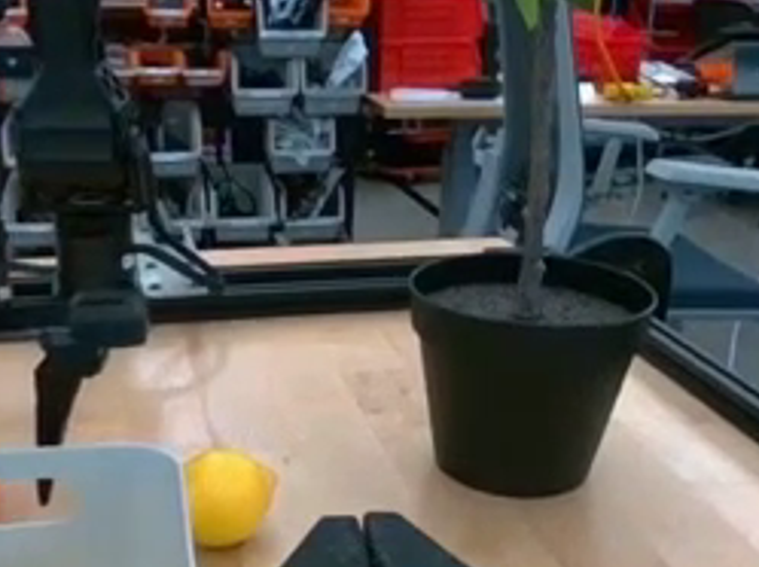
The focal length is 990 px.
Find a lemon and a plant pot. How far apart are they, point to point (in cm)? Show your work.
Lemon: at (233, 483), depth ≈ 43.9 cm
Plant pot: at (522, 376), depth ≈ 45.6 cm
Gap across the image ≈ 14.1 cm
Depth gap = 45.6 - 43.9 = 1.7 cm
Distance = √(gap across the image² + depth gap²) = √(14.1² + 1.7²) = 14.2 cm
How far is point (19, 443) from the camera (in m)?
0.548
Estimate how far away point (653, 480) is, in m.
0.509
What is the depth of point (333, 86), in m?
2.338
